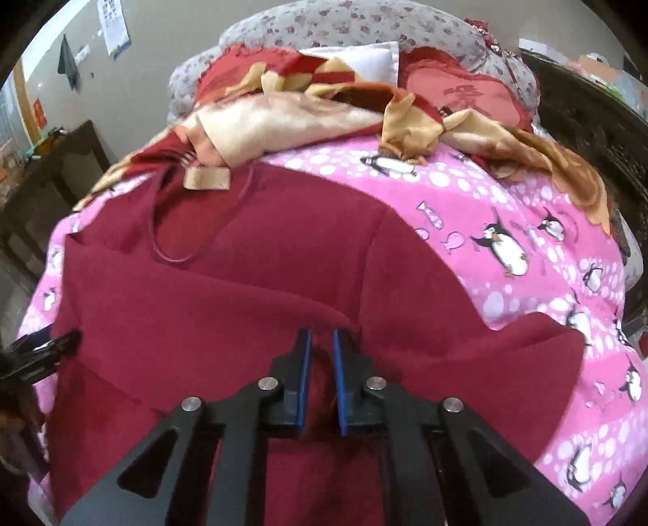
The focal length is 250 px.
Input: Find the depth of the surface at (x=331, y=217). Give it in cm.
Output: About 15.6 cm
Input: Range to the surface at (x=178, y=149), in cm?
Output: About 24.4 cm
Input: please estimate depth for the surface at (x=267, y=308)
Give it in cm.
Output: About 13.9 cm
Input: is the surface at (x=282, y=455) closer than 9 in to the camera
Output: Yes
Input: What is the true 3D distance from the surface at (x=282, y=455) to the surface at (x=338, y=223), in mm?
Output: About 137 mm
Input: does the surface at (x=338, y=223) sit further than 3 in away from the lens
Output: Yes
